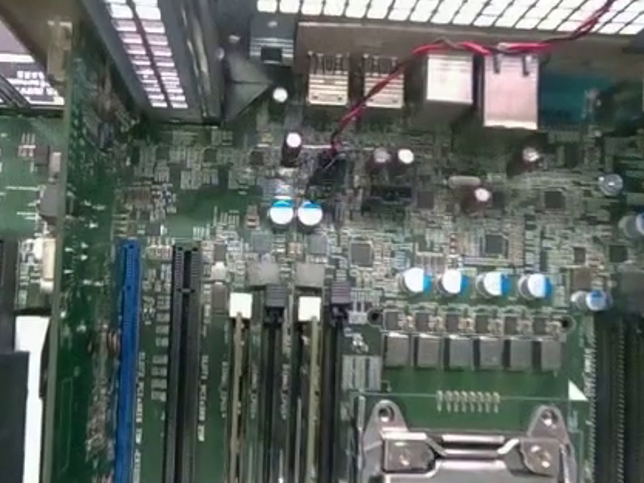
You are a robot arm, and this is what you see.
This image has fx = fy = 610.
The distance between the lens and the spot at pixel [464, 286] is 21.0 centimetres.
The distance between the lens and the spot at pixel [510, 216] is 21.6 centimetres.
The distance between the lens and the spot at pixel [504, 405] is 20.7 centimetres.
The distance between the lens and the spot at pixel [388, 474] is 19.4 centimetres.
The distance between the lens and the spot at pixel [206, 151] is 20.8 centimetres.
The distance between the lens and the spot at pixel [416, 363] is 20.2 centimetres.
